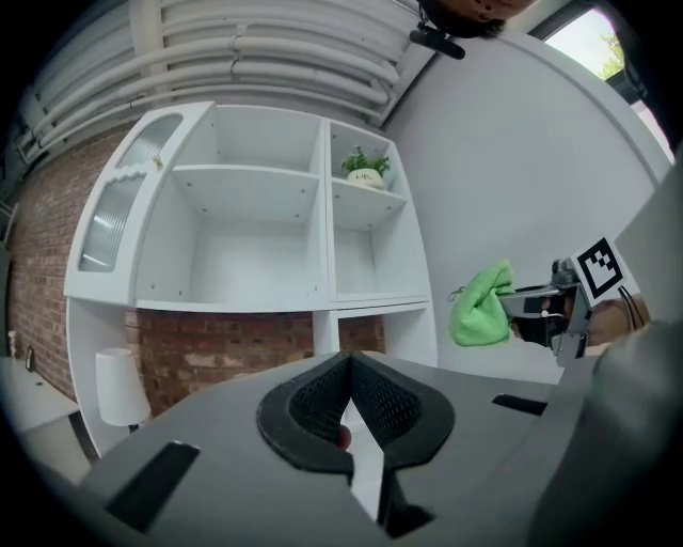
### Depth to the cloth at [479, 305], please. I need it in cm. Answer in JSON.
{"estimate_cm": 18.2}

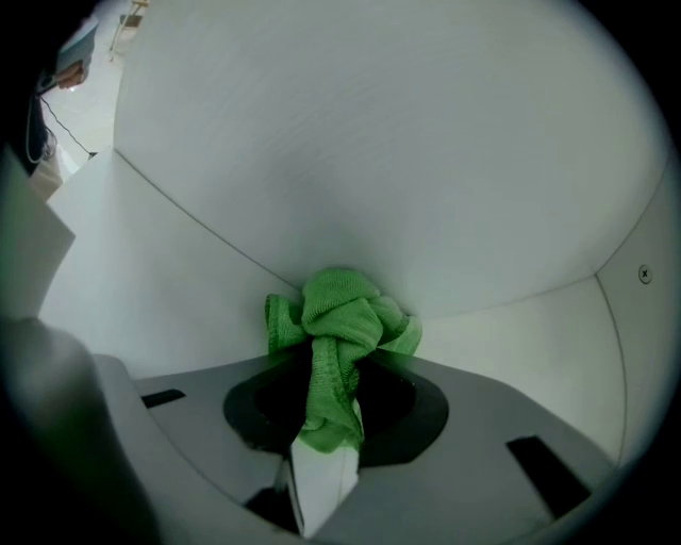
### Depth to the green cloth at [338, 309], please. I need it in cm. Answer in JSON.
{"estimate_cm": 9.1}

